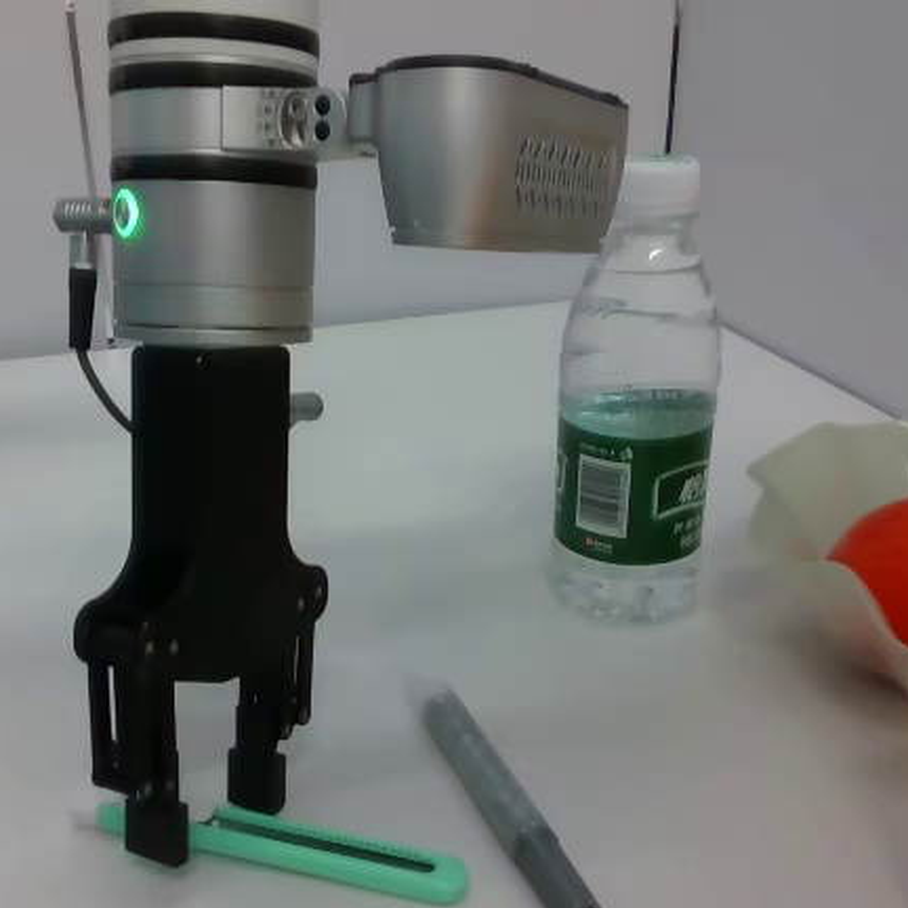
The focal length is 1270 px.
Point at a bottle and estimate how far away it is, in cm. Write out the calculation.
Pixel: (633, 419)
Endpoints: (625, 622), (651, 158)
Span in pixels = sqrt((651 - 625)**2 + (622 - 158)**2) = 465 px
Real span ~ 18.1 cm
Depth = focal length * real span / span in pixels = 1270 * 18.1 / 465 = 49.4 cm
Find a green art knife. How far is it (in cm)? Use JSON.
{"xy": [337, 856], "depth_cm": 38.4}
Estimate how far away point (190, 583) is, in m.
0.348
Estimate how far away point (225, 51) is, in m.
0.318
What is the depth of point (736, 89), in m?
0.821
